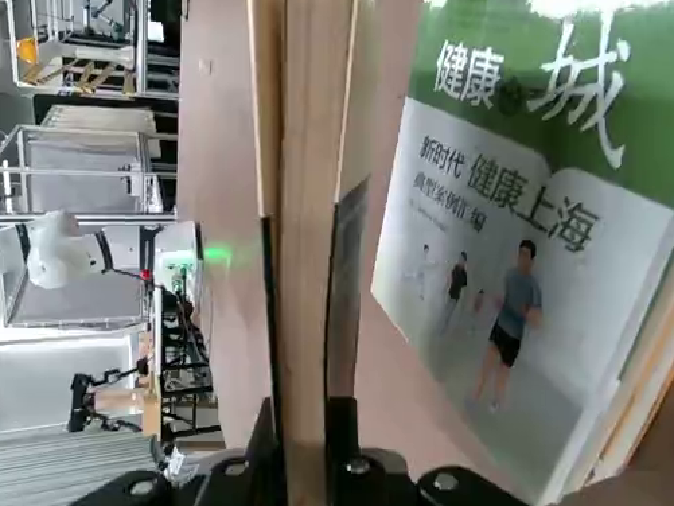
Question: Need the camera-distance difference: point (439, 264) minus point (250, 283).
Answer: approx. -567 mm

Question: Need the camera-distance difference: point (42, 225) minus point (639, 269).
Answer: approx. 1074 mm

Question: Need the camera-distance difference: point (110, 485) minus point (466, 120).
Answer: approx. -134 mm

